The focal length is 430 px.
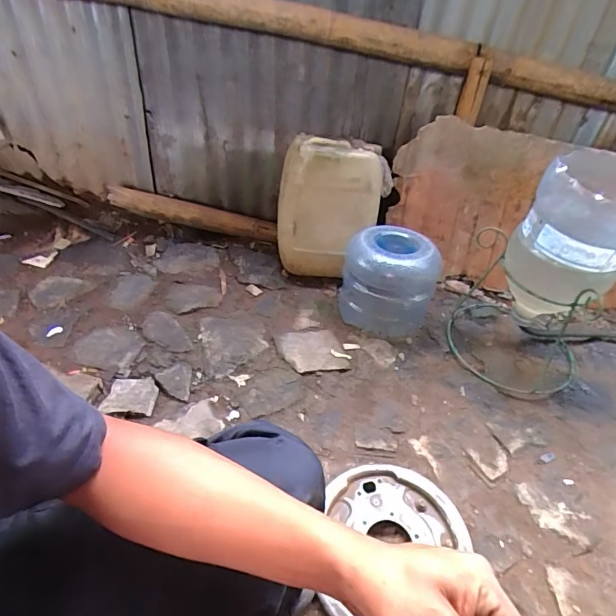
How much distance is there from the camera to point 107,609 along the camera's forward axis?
1.338 ft

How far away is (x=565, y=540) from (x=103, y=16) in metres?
1.541

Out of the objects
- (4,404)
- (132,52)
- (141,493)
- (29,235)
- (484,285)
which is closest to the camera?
(4,404)

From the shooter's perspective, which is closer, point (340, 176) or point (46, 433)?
point (46, 433)

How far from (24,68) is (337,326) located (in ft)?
3.525

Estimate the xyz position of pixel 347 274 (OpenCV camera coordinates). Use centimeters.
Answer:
(10.9, -9.1, 118.5)

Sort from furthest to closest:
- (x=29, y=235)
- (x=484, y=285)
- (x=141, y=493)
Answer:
1. (x=484, y=285)
2. (x=29, y=235)
3. (x=141, y=493)

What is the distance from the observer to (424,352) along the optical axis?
1195mm

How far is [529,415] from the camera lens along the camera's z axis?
1.073 meters

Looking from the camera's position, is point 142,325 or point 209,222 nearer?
point 142,325

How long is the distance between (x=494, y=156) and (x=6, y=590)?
1.415 metres

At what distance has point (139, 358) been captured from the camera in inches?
41.46

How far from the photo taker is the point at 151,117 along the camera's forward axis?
3.989 feet

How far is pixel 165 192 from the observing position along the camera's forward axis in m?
1.372

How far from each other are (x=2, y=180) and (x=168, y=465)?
1386 millimetres

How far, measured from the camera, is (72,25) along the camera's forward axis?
106.3 centimetres

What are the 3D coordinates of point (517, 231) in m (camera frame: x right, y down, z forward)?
(0.492, -0.178, 1.017)

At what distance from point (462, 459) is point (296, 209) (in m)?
0.757

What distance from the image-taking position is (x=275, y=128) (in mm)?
1268

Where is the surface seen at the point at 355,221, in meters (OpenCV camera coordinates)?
(0.136, -0.247, 1.241)

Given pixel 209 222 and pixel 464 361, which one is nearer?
pixel 464 361

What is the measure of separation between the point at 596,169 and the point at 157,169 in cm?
118.3

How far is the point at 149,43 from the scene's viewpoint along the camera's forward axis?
107.5 centimetres
